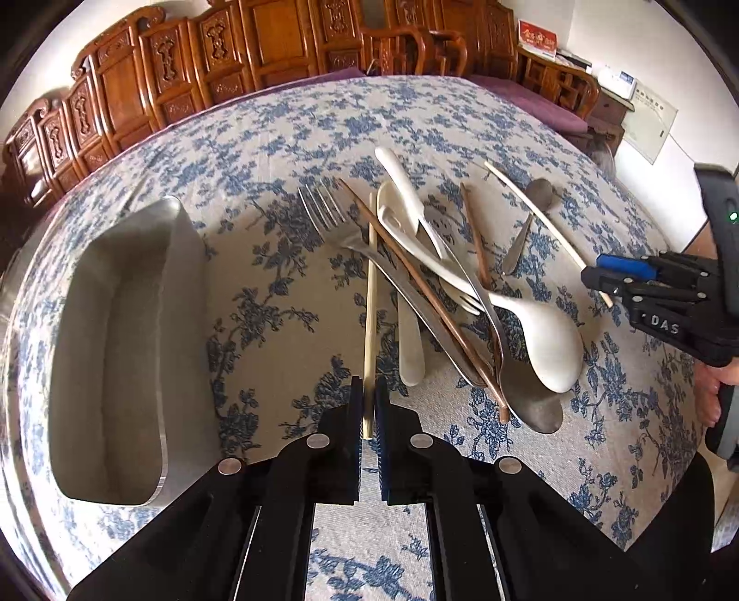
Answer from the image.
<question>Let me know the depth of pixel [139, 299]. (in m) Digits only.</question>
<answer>0.183</answer>
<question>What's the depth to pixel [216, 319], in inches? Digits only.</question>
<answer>6.9</answer>
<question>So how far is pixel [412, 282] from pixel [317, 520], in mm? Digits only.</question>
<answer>150</answer>
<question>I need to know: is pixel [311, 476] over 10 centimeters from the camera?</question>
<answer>no</answer>
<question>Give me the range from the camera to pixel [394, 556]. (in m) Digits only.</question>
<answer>0.105</answer>
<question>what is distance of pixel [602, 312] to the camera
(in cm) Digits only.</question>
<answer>17.2</answer>
